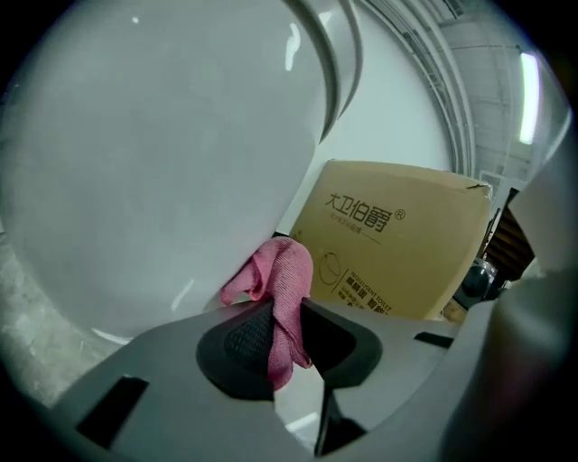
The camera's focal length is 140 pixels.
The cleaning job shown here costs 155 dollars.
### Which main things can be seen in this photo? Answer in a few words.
Gripper, pink cloth, cardboard box, glossy white fixture, ceiling light

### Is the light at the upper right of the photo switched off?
No, the light is glowing brightly.

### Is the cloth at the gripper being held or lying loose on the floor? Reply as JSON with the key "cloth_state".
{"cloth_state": "held"}

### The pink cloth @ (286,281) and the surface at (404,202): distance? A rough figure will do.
0.44m.

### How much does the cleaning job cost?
The cleaning job costs 155 dollars.

